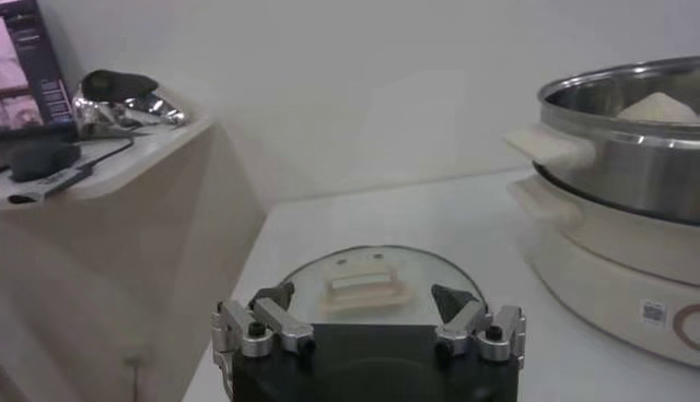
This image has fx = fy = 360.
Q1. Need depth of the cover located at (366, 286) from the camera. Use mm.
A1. The camera is separated from the cover located at (366, 286) by 417mm.

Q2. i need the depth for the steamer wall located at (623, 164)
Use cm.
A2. The depth of the steamer wall located at (623, 164) is 27.7cm.

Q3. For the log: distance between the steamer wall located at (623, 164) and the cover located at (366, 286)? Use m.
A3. From the steamer wall located at (623, 164) to the cover located at (366, 286) it is 0.271m.

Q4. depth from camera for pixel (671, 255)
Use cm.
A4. The distance from the camera to pixel (671, 255) is 27.8cm.

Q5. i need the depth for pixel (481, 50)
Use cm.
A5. Pixel (481, 50) lies at roughly 63.2cm from the camera.

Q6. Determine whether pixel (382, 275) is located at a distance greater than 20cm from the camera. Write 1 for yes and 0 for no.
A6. 1

